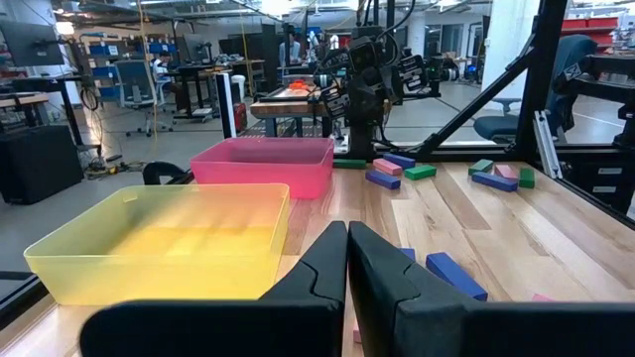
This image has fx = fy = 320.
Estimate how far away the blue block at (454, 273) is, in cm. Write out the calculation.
True span: about 7.4 cm
Opposite edges: (428, 256), (487, 295)
Apparent span = sqrt((487 - 428)^2 + (295 - 256)^2) = 71 px
Depth = focal length * true span / apparent span = 320 * 7.4 / 71 = 33.4 cm
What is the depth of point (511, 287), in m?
0.346
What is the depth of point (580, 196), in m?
0.535
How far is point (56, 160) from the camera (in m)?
2.943
